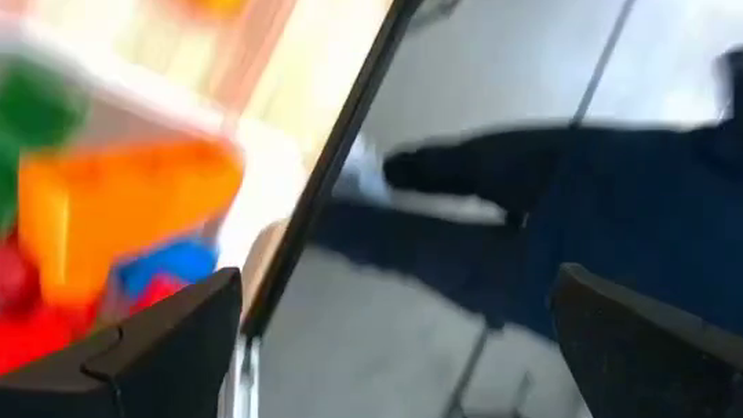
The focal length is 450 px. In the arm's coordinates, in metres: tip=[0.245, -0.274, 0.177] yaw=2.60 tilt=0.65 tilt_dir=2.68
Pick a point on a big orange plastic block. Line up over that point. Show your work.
Big orange plastic block: at (109, 200)
Where the gripper would land: (206, 179)
Error right in the picture ~ -0.044 m
Error up in the picture ~ 0.001 m
Picture right, in the arm's axes = (cos(yaw), sin(yaw)) = (cos(2.60), sin(2.60)) = (-0.857, 0.516)
Picture up, in the arm's axes = (-sin(yaw), cos(yaw)) = (-0.516, -0.857)
Move = error right * picture right + error up * picture up = -0.044 * (-0.857, 0.516) + 0.001 * (-0.516, -0.857) = (0.037, -0.024) m
Goal = tip + move = (0.245, -0.274) + (0.037, -0.024) = (0.282, -0.298) m
Length of the move = sqrt(0.037**2 + (-0.024)**2) = 0.044 m
Lined up already (within 0.02 m)? 0.044 >= 0.02, so no
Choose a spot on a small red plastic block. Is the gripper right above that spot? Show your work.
Small red plastic block: at (8, 340)
Where the gripper would land: (206, 179)
Error right in the picture ~ -0.088 m
Error up in the picture ~ -0.056 m
Picture right, in the arm's axes = (cos(yaw), sin(yaw)) = (cos(2.60), sin(2.60)) = (-0.857, 0.516)
Picture up, in the arm's axes = (-sin(yaw), cos(yaw)) = (-0.516, -0.857)
Move = error right * picture right + error up * picture up = -0.088 * (-0.857, 0.516) + (-0.056) * (-0.516, -0.857) = (0.104, 0.003) m
Goal = tip + move = (0.245, -0.274) + (0.104, 0.003) = (0.349, -0.271) m
Length of the move = sqrt(0.104**2 + 0.003**2) = 0.104 m
Lined up (within 0.02 m)? 0.104 >= 0.02, so no
